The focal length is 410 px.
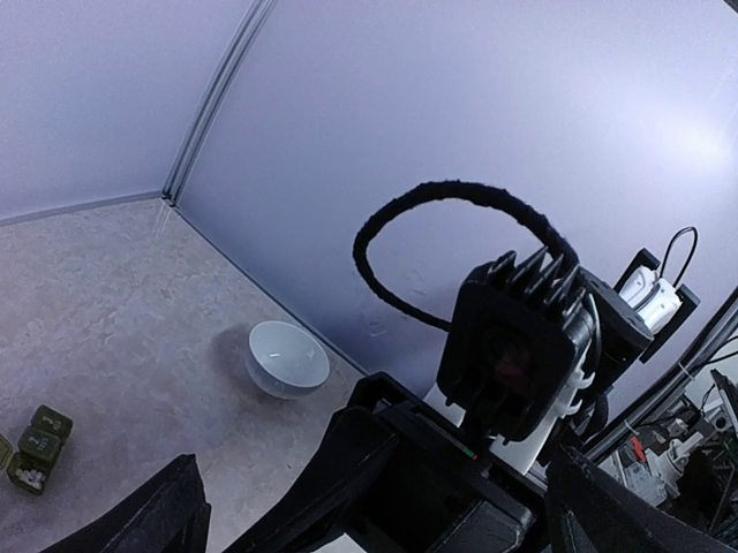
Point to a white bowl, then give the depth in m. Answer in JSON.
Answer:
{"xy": [286, 361], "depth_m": 0.562}

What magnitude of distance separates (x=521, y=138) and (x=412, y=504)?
1.932ft

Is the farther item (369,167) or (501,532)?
(369,167)

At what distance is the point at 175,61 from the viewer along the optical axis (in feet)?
1.965

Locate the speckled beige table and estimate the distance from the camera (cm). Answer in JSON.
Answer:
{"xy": [105, 289], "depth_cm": 49.4}

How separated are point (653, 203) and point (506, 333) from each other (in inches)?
24.51

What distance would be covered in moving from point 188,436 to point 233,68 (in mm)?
672

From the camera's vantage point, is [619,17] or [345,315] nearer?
[619,17]

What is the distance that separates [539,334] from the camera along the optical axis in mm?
87

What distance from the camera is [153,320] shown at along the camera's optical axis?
512mm

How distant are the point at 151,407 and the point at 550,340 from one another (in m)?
0.456

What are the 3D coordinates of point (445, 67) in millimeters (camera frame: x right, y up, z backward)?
(122, 341, -596)

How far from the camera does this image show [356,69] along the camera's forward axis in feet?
2.119

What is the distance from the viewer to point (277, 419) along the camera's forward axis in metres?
0.507

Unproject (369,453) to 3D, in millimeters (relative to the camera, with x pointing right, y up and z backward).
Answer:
(0, -57, -124)

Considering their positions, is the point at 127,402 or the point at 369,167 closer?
the point at 127,402

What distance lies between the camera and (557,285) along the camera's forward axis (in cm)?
8.8

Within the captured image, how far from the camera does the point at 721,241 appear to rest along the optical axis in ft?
1.648

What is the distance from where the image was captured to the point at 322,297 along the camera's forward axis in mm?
778

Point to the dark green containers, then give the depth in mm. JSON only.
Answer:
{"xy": [37, 445], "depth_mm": 260}
